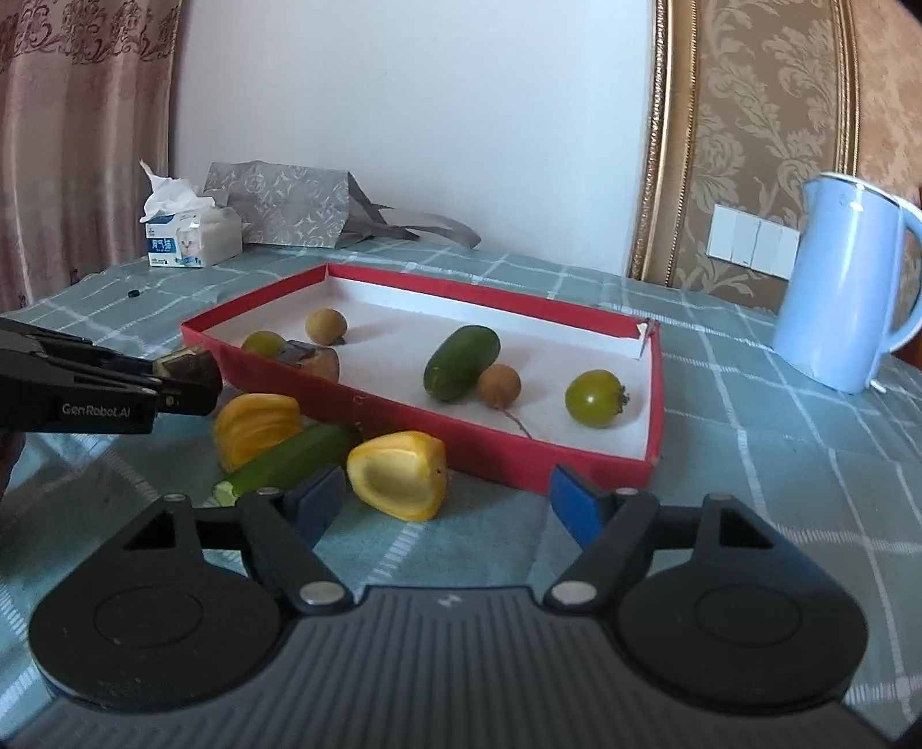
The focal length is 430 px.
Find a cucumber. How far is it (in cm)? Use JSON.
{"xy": [461, 363], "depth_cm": 26.4}
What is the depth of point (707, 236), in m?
0.596
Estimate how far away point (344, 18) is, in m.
0.705
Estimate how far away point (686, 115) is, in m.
0.523
